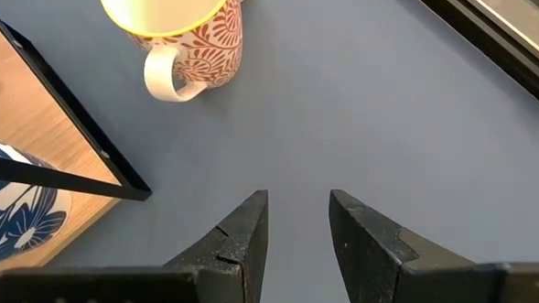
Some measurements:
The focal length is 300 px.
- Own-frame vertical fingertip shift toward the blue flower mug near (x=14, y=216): down
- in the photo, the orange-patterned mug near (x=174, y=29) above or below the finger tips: above
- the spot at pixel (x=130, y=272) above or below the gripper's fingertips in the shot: below
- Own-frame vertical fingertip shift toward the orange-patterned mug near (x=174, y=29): up
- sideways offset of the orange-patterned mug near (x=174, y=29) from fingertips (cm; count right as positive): -7.4
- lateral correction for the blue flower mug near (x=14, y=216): left
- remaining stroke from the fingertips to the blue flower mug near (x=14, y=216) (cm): 2.6
